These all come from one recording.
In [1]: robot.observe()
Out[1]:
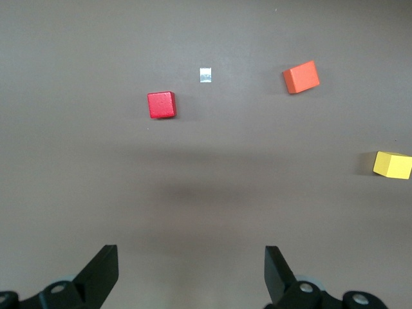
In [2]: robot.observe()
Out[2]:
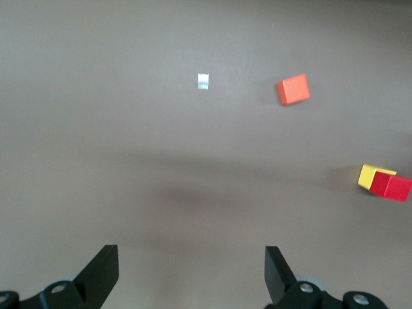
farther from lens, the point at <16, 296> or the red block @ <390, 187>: red block @ <390, 187>
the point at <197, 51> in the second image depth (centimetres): 54.4
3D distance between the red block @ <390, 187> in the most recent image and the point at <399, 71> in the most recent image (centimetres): 26.0
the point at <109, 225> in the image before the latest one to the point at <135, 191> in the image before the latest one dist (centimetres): 11.5
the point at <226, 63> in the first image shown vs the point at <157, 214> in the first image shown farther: point at <157, 214> in the first image shown
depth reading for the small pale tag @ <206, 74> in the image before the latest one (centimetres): 52.7
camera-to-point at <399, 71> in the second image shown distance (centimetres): 54.5
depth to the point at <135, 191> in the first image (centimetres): 58.8
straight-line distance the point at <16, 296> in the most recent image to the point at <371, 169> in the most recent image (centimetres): 64.0
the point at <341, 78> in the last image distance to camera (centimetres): 55.0
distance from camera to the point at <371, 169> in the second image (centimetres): 55.8
